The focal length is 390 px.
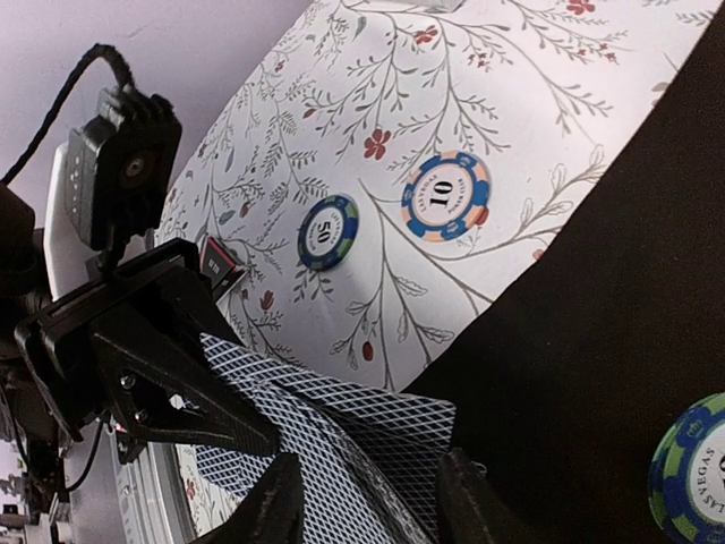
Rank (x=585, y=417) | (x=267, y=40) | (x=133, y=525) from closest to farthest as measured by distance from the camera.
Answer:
(x=585, y=417), (x=133, y=525), (x=267, y=40)

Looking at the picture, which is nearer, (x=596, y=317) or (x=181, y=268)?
(x=596, y=317)

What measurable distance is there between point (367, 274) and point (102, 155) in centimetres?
11.6

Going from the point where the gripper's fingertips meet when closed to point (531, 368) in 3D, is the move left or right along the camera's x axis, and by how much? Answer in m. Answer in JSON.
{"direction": "right", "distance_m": 0.051}

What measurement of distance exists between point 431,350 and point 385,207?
69 mm

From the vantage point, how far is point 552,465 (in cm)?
9.8

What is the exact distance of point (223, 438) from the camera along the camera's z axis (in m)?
0.130

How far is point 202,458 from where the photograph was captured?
0.497ft

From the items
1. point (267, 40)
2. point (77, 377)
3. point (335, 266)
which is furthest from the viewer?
point (267, 40)

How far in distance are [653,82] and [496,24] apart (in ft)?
0.289

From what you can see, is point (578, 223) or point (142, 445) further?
point (142, 445)

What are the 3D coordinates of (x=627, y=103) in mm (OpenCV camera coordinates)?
(97, -61, 111)

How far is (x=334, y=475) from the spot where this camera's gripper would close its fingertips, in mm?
21

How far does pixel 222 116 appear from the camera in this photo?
357 millimetres

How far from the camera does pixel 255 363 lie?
0.116m

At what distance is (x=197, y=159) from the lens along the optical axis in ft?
1.202

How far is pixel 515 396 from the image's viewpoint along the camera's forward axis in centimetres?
11.2

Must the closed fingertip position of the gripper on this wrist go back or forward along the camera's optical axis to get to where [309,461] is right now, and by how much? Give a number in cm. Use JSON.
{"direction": "forward", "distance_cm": 2.1}

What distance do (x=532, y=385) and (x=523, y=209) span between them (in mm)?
62

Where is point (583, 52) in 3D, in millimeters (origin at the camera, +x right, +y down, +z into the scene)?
(92, -91, 126)

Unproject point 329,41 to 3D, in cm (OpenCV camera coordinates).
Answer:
(-2.8, -17.6, 26.0)

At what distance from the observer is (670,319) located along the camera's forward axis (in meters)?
0.087

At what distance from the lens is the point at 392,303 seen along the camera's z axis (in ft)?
0.515

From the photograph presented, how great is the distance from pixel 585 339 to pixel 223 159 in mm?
308

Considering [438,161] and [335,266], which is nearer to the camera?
[438,161]

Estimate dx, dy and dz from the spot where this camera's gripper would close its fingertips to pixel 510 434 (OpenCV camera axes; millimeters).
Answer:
(45, 0, 16)

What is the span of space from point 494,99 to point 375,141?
6.6 centimetres
